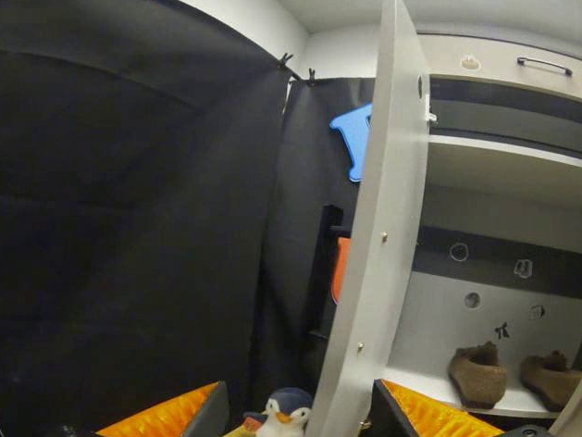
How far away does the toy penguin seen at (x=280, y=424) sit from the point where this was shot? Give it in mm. ~541 mm
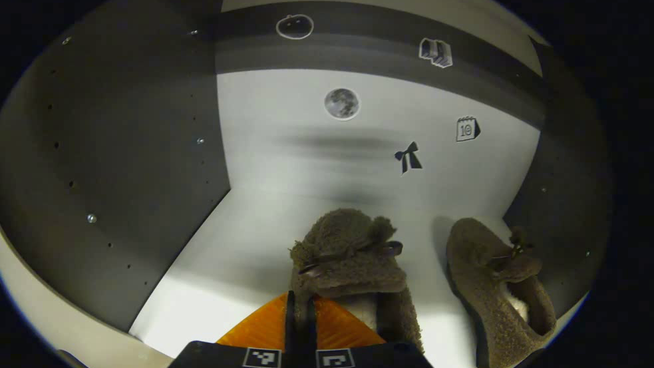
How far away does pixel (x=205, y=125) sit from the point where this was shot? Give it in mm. ~217 mm
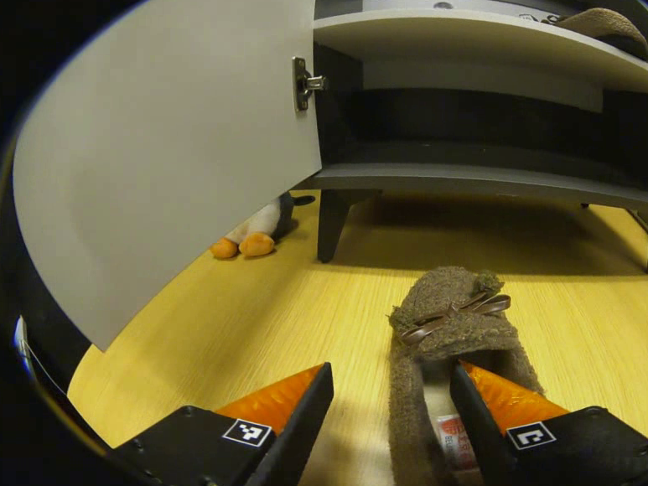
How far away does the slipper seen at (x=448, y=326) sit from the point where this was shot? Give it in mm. ~126 mm
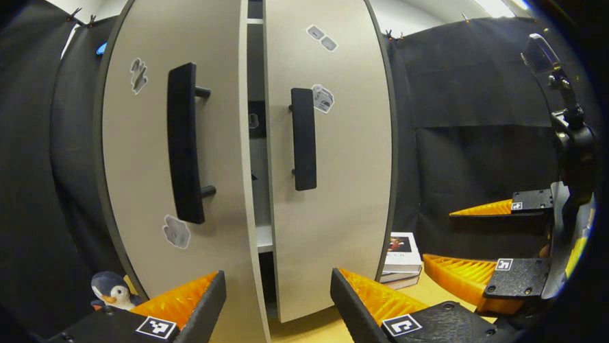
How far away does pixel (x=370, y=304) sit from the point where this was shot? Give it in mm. ~89 mm
